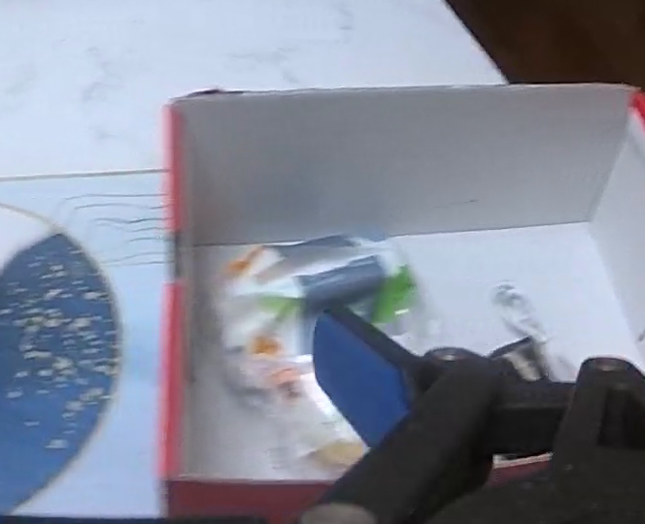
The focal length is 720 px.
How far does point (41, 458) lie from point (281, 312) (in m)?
0.140

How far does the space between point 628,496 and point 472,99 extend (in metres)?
0.347

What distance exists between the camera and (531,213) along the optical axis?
461 mm

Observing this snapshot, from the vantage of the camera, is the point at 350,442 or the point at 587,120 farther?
the point at 587,120

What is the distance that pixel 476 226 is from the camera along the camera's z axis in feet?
1.512

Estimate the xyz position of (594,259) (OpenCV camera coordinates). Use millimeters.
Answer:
(182, 4, 457)

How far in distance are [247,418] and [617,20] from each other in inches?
92.33

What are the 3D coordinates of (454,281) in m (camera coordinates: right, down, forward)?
(0.080, 0.013, 0.435)

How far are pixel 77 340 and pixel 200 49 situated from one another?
0.302 metres

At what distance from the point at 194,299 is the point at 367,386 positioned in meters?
0.291

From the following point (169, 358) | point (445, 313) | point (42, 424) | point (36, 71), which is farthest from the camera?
point (36, 71)

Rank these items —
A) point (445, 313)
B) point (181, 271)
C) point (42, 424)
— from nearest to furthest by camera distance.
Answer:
1. point (181, 271)
2. point (42, 424)
3. point (445, 313)

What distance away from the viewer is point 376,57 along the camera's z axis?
0.598 m

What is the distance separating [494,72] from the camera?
1.961 ft

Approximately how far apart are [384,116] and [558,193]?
141 millimetres

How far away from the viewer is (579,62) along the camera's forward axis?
2.052 m

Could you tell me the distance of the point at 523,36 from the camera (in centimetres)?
212.4

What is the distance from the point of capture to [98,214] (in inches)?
17.66

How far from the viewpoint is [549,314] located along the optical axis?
16.77 inches

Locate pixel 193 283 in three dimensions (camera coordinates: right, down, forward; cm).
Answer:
(-7.3, 1.3, 41.1)

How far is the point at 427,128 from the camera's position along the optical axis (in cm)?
39.9

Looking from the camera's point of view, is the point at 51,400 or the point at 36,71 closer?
the point at 51,400

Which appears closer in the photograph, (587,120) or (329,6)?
(587,120)
